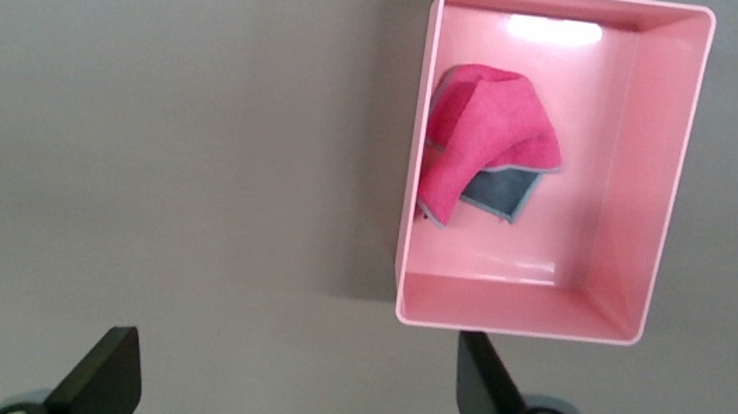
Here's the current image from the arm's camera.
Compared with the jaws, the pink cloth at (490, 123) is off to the right.
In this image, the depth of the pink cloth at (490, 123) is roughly 51.7 cm.
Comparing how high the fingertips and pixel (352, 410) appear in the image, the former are higher.
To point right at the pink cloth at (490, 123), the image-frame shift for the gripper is up.
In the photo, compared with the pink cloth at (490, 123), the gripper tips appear lower.
